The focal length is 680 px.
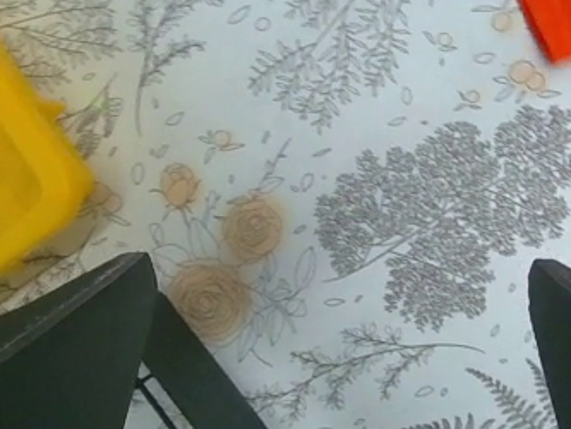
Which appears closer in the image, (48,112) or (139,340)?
(139,340)

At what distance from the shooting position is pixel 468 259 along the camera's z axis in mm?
304

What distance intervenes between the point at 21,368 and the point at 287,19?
0.24m

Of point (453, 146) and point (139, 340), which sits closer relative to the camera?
point (139, 340)

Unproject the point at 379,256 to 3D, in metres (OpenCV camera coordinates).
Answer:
(0.044, 0.019, 0.309)

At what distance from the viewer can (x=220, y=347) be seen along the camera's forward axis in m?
0.32

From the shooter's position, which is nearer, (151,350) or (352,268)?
(151,350)

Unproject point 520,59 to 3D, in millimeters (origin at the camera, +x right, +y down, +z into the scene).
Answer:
(105, -70, 291)

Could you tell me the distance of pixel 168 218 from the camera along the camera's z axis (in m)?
0.32

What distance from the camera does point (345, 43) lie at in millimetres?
301

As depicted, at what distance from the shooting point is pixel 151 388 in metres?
0.32

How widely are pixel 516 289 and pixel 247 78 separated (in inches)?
6.17

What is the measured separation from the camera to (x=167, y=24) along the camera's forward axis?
0.31 metres

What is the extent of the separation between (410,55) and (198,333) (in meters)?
0.16

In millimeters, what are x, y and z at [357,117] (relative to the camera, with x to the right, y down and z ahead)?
(33, -44, 304)

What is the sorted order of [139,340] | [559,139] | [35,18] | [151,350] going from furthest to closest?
[35,18], [559,139], [151,350], [139,340]

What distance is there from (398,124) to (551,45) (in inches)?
2.98

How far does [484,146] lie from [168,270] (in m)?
0.16

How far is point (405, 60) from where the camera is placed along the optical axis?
11.74 inches

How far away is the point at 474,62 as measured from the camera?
0.965ft

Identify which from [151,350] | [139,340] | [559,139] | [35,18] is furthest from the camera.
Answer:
[35,18]

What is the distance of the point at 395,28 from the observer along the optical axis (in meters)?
0.30

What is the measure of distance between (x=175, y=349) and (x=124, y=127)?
4.22 inches
